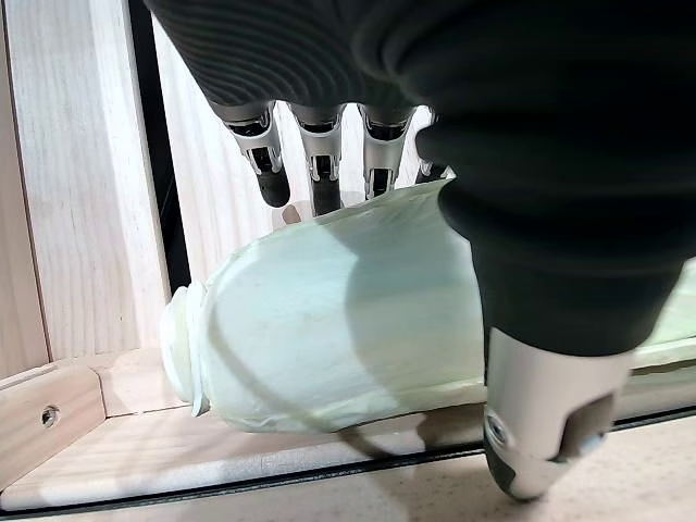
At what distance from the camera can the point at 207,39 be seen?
0.069 meters

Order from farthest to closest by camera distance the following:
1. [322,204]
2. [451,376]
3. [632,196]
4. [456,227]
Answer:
[322,204], [451,376], [456,227], [632,196]

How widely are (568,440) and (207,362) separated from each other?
0.273 ft

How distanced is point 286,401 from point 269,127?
0.099m

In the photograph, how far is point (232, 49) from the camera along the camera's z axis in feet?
0.231

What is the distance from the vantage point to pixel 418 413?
100mm

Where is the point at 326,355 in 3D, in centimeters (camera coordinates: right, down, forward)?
(-0.8, 2.1, 9.6)

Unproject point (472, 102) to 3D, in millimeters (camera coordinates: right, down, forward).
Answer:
(16, -24, 47)

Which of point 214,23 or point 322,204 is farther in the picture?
point 322,204

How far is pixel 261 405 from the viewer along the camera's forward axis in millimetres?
94

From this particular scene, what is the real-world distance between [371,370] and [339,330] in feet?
0.046

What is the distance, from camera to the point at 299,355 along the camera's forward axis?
0.318 ft

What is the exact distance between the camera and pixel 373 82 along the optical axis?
7.7 cm

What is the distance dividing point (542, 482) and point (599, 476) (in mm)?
20

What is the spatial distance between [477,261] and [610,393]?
2.5 cm

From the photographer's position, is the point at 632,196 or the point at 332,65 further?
the point at 332,65

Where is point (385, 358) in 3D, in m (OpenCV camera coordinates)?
(0.008, 0.020, 0.088)

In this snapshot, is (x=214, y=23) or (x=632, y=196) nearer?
(x=632, y=196)

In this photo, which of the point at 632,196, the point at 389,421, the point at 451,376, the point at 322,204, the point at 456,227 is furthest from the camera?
the point at 322,204

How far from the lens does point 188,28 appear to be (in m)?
0.066

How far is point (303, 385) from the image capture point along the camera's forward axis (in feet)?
0.317

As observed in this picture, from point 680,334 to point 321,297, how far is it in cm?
9.1

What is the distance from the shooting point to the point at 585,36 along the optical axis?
0.034 m
